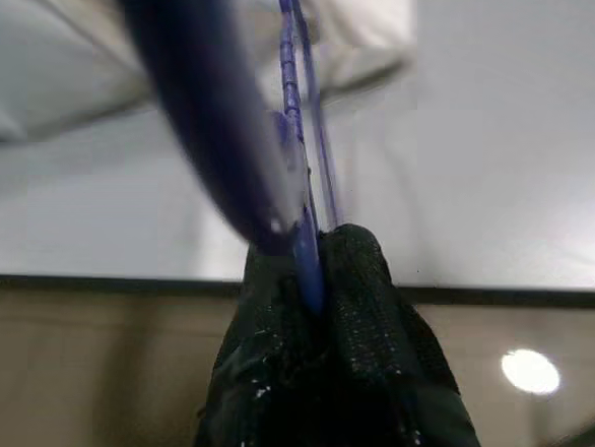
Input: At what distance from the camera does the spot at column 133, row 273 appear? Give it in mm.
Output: 191 millimeters
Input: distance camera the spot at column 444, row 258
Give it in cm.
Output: 17.4 centimeters
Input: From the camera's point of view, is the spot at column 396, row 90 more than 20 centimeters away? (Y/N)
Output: Y
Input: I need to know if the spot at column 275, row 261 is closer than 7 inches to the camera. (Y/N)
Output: Y
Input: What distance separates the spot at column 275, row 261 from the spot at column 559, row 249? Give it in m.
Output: 0.147 meters
